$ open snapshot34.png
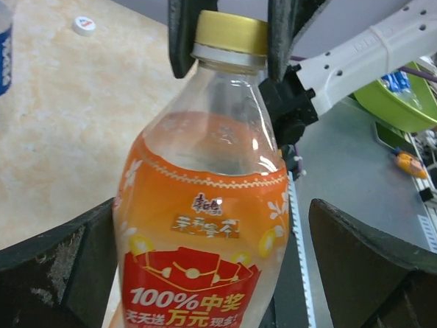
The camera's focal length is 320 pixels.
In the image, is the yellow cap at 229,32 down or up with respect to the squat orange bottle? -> up
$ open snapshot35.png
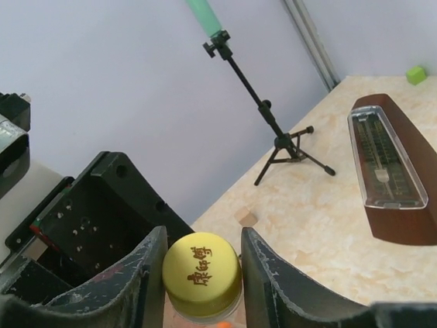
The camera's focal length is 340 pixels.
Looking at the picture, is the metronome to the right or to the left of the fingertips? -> right
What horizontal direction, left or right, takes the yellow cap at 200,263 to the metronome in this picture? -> right
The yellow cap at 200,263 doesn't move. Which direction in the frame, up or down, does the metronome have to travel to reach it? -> down
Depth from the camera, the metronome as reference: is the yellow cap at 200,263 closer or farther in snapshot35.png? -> closer
